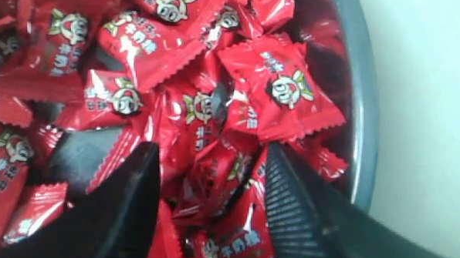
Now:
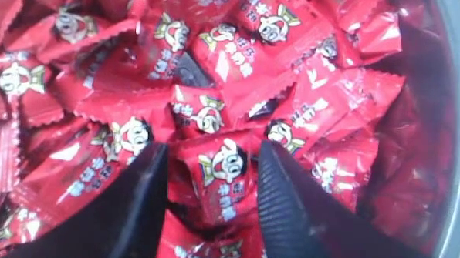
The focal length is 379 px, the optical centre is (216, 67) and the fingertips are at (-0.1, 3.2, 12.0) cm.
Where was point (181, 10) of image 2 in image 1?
[71, 2]
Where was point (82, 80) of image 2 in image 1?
out of view
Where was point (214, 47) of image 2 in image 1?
[116, 32]
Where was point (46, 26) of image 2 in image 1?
out of view
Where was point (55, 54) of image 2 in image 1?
out of view
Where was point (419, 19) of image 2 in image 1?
out of view
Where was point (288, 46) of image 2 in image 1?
[191, 23]
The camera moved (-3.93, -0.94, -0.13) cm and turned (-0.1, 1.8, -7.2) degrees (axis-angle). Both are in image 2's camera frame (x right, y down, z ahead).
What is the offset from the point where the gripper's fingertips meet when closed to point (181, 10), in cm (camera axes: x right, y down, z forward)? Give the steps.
Match in image 1: (71, 2)
Lens distortion: small
Corrected for the turn = (71, 2) rotated by (0.1, -1.8, 7.2) degrees = (67, -18)
Shift in x = 67 - 181 = -114 px
Pixels from centre = 67 - 216 = -149 px
Depth = (focal length · move right - pixels from centre · move ahead) / shift = (379 · (-3.93) - (-149) · (-0.13)) / (-114) = (-1489.47 - 19.37) / (-114) = -1508.84 / (-114) = 13.2 cm
Right of the camera = (x - centre x) · depth / focal length = (181 - 216) · 13.2 / 379 = -1.2 cm
Down from the camera = (y - centre y) · depth / focal length = (10 - 67) · 13.2 / 379 = -2.0 cm
Offset = (right, down, depth) - fingertips = (-1.2, -2.0, 13.2) - (-0.1, 3.2, 12.0) = (-1.1, -5.2, 1.2) cm
If I closed now, would that point be between the fingertips? no
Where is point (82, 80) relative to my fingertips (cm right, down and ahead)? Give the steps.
Match in image 1: out of view, so can't triangulate
Depth ≈ 13.0 cm
Right of the camera = (x - centre x) · depth / focal length = (82 - 216) · 13.0 / 379 = -4.6 cm
Down from the camera = (y - centre y) · depth / focal length = (80 - 67) · 13.0 / 379 = 0.4 cm
Offset = (right, down, depth) - fingertips = (-4.6, 0.4, 13.0) - (-0.1, 3.2, 12.0) = (-4.5, -2.8, 1.0) cm
If I closed now, would that point be between the fingertips? no
